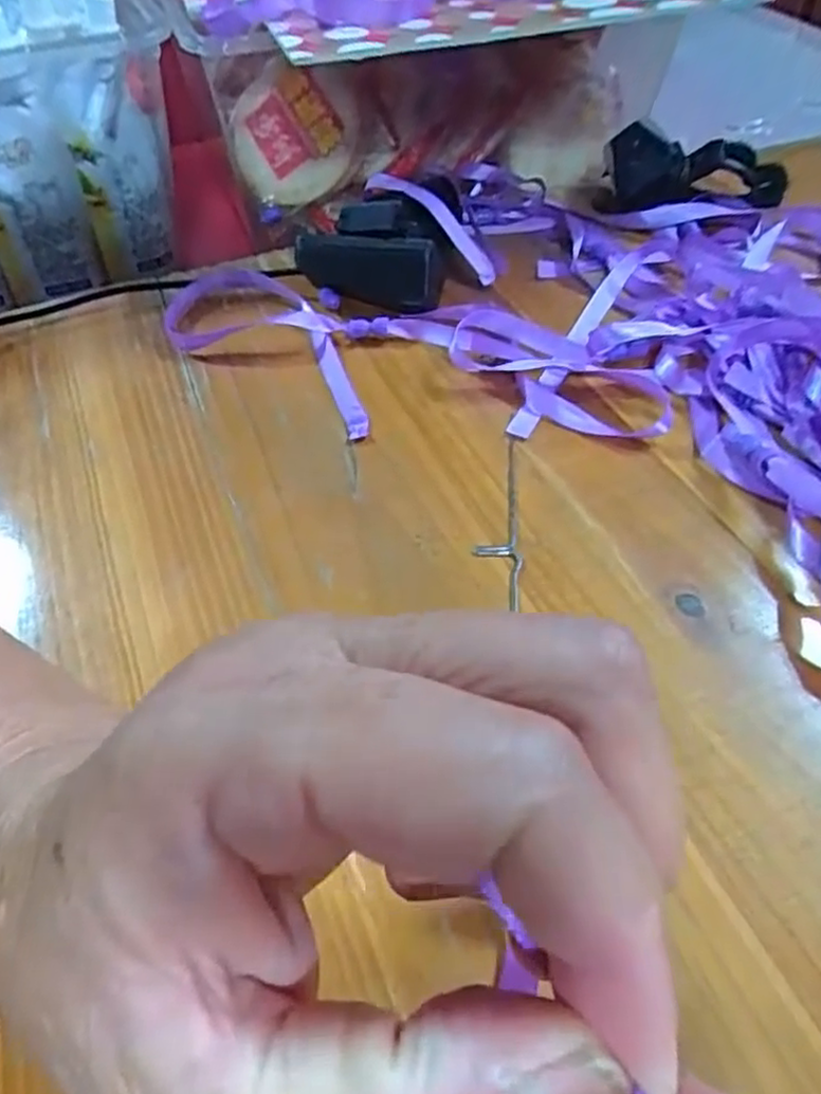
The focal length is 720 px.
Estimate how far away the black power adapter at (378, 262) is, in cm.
35.2
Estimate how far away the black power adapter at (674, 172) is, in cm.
39.8
